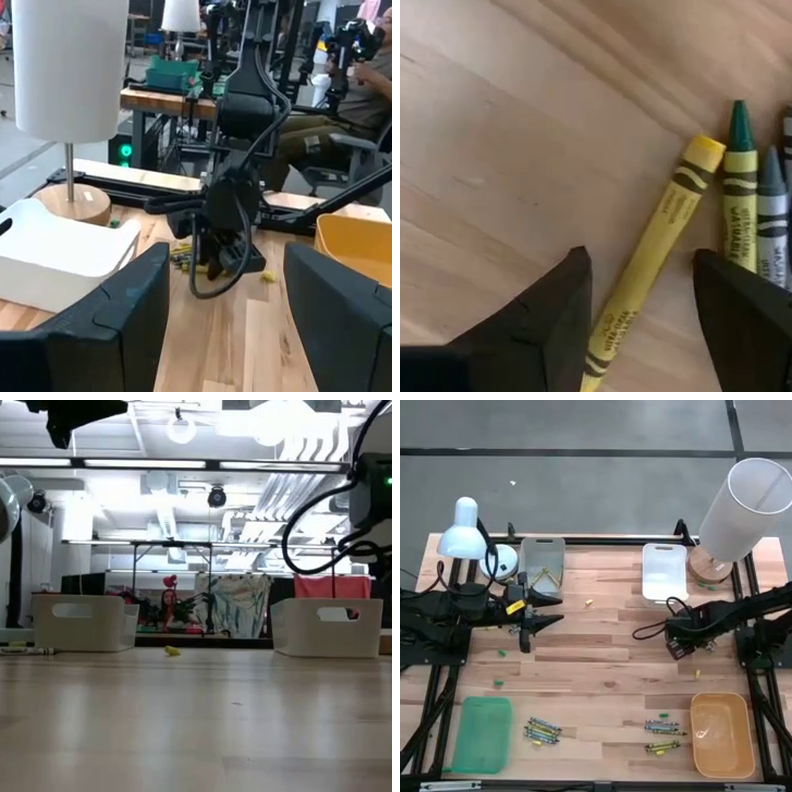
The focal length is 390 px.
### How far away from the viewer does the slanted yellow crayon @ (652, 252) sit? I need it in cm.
approximately 10.6 cm

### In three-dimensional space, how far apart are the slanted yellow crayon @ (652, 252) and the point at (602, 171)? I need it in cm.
approximately 2.7 cm

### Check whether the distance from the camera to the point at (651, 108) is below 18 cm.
yes

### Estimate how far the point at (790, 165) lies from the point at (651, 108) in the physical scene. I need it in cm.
approximately 4.0 cm

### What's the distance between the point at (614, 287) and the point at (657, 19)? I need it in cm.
approximately 7.4 cm

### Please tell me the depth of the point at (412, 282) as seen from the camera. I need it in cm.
approximately 11.2 cm

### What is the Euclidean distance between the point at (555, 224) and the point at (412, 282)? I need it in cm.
approximately 4.5 cm

